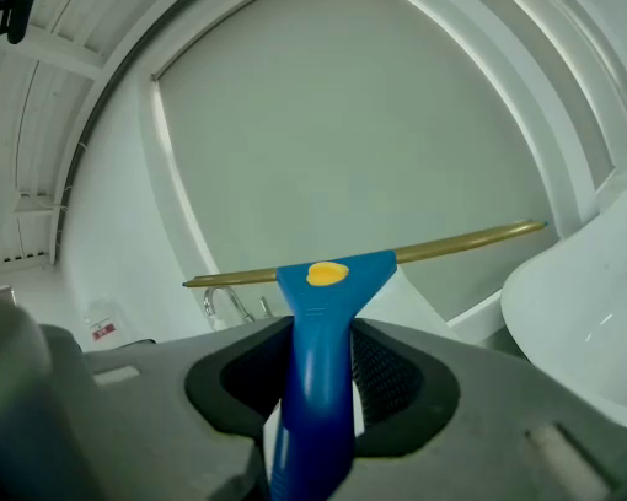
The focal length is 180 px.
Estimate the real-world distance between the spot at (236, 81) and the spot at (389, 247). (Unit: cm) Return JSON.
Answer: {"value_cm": 102.4}
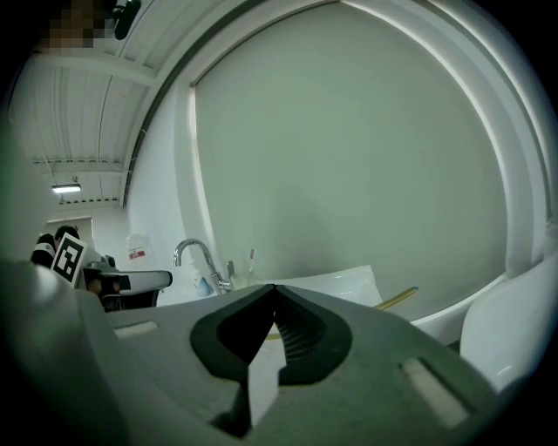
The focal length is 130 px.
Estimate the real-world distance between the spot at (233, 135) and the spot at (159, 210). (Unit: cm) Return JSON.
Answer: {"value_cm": 78.4}
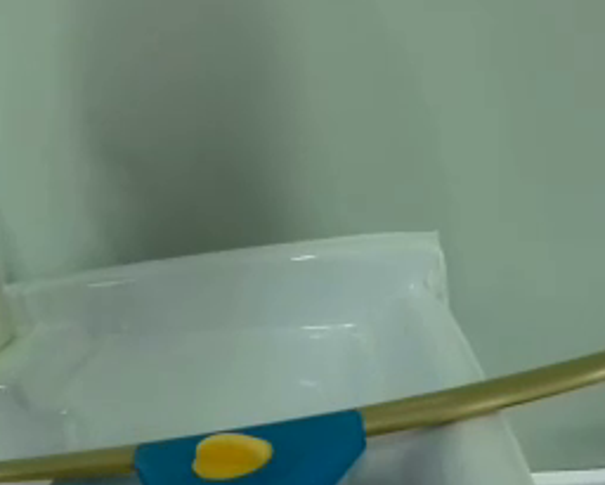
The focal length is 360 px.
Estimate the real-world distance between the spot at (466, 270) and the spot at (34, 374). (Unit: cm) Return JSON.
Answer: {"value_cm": 40.5}
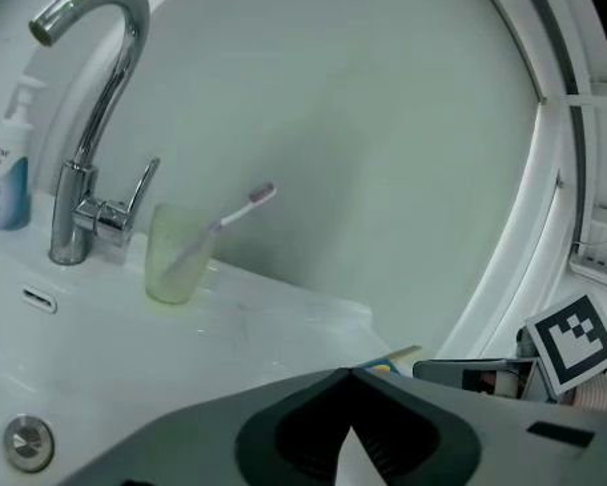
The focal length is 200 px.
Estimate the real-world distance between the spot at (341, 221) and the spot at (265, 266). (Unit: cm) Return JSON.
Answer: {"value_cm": 20.5}
